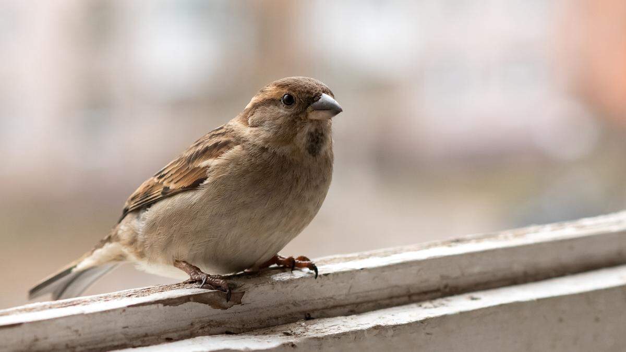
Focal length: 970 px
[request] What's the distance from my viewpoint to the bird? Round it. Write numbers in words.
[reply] Thirty-three centimetres.
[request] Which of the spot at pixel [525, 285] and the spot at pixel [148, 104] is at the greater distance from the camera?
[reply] The spot at pixel [148, 104].
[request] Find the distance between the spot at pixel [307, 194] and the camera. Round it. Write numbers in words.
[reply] Thirty-four centimetres.
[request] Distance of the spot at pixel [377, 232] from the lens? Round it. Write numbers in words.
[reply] Forty-seven centimetres.
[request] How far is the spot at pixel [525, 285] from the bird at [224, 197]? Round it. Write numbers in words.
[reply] Twelve centimetres.
